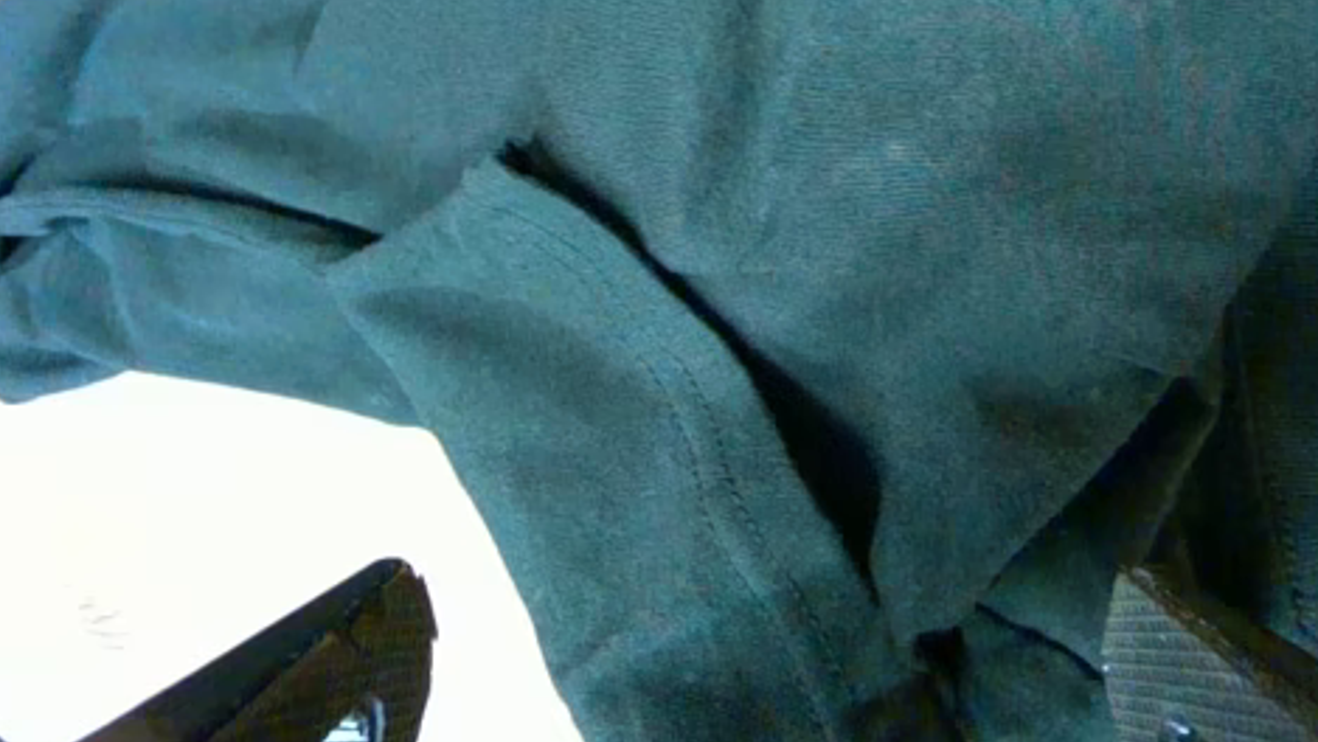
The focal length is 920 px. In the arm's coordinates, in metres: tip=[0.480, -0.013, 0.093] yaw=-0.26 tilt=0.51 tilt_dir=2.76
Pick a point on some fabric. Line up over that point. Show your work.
Fabric: pixel (715, 136)
Where the gripper would land: (985, 341)
Gap right in the picture ≈ -0.060 m
Gap up in the picture ≈ 0.027 m
Picture right, in the arm's axes = (cos(yaw), sin(yaw)) = (cos(-0.26), sin(-0.26)) = (0.966, -0.257)
Picture up, in the arm's axes = (-sin(yaw), cos(yaw)) = (0.257, 0.966)
Move = gap right × picture right + gap up × picture up = -0.060 × (0.966, -0.257) + 0.027 × (0.257, 0.966) = (-0.051, 0.042) m
Goal = tip + move = (0.480, -0.013) + (-0.051, 0.042) = (0.429, 0.029) m
Distance to move = √((-0.051)² + 0.042²) = 0.066 m
Already lined up (within 0.02 m)? 0.066 ≥ 0.02, so no
